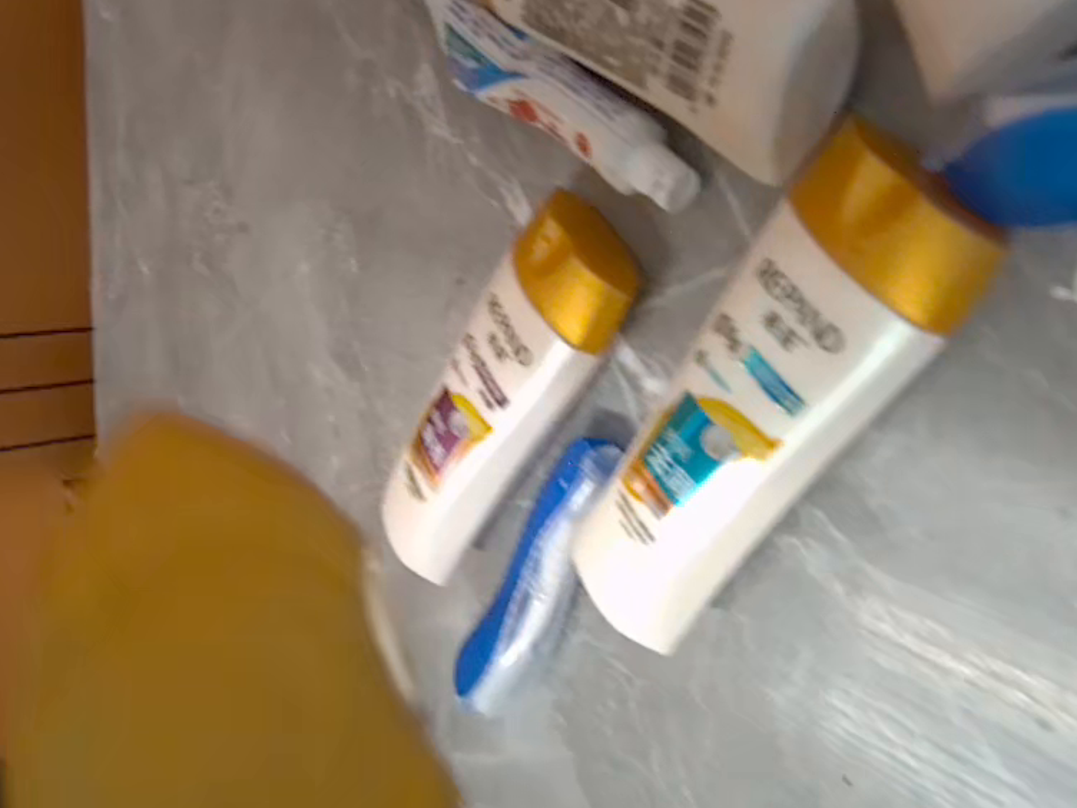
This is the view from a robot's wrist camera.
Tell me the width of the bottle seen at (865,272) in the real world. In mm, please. 36 millimeters
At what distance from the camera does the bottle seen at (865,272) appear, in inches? 7.1 inches
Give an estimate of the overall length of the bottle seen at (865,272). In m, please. 0.118 meters
